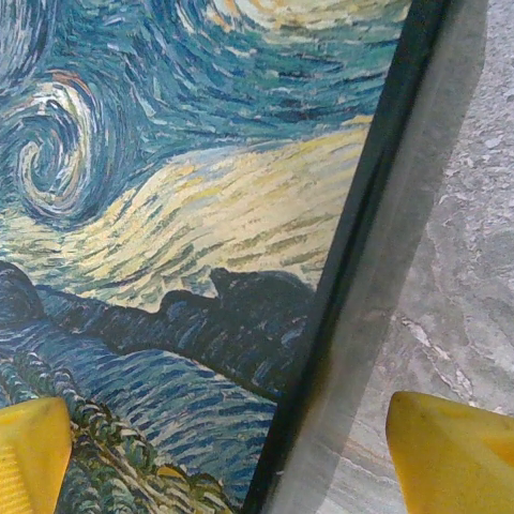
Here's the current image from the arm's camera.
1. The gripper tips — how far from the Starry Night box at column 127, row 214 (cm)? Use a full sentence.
Right now, the Starry Night box at column 127, row 214 is 4.9 centimetres from the gripper tips.
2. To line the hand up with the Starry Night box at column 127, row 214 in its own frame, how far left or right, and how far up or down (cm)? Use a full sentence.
The in-plane displacement from the gripper axis to the Starry Night box at column 127, row 214 amounts to 2.1 centimetres left and 4.4 centimetres up.
